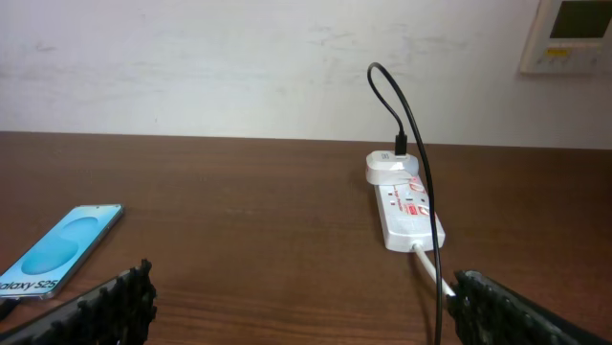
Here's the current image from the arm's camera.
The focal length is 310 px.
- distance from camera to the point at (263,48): 21.8 in
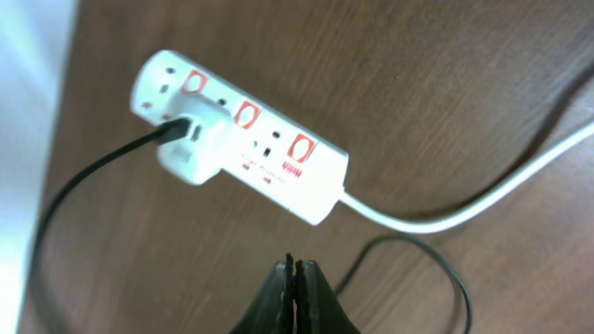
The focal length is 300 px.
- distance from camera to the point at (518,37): 8.3 in
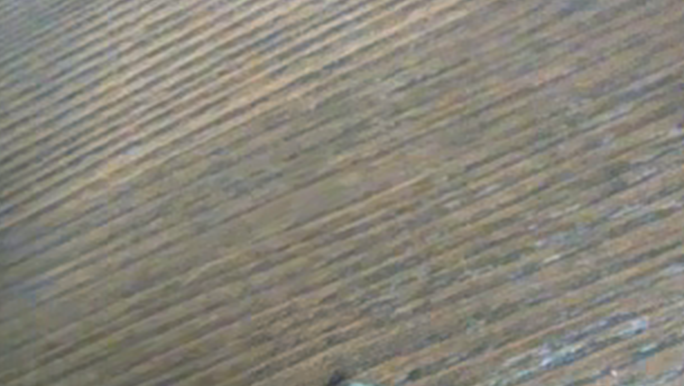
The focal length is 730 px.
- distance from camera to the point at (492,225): 4.5 in
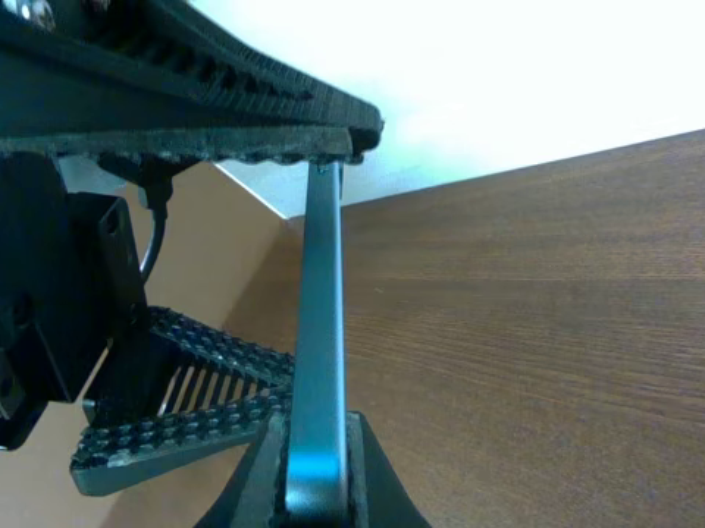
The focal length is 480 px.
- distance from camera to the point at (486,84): 18.1 in
